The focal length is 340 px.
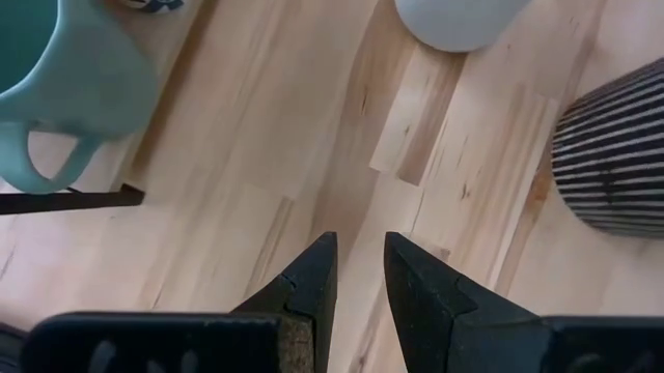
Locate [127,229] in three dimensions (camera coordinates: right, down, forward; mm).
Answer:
(-166, 32, 267)

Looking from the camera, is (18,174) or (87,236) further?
(87,236)

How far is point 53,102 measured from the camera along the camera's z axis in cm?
14.8

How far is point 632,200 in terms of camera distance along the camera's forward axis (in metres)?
0.217

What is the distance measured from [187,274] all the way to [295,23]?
224 mm

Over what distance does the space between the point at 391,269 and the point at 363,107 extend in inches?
8.09

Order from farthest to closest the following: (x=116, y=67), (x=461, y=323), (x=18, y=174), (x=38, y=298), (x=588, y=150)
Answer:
(x=38, y=298) → (x=588, y=150) → (x=116, y=67) → (x=18, y=174) → (x=461, y=323)

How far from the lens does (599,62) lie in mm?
286

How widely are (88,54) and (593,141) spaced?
1.015 feet

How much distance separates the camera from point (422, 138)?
27.8 centimetres

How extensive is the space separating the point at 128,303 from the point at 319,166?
18.7 centimetres

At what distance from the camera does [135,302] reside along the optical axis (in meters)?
0.265

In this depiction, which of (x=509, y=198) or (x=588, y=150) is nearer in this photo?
(x=588, y=150)

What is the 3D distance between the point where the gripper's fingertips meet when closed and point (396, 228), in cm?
17.0

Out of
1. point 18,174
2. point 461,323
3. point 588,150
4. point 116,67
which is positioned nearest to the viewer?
point 461,323

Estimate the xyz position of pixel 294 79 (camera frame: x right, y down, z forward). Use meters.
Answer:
(-0.033, -0.091, 0.278)

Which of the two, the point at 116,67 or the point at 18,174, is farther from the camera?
the point at 116,67

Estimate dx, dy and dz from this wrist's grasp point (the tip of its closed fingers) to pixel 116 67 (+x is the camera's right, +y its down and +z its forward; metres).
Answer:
(-0.125, -0.083, 0.066)

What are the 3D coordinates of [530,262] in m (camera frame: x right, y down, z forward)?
(0.162, 0.060, 0.276)

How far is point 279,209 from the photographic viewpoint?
0.272 m

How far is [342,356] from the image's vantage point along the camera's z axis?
0.267m

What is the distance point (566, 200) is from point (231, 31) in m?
0.311

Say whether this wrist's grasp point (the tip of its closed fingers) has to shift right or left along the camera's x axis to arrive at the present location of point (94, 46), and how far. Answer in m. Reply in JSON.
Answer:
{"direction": "left", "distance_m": 0.121}

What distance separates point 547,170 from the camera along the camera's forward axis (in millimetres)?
280

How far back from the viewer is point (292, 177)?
273 millimetres

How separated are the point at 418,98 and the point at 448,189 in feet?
0.259

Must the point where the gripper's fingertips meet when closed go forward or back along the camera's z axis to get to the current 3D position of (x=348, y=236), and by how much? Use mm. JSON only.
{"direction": "forward", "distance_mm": 163}
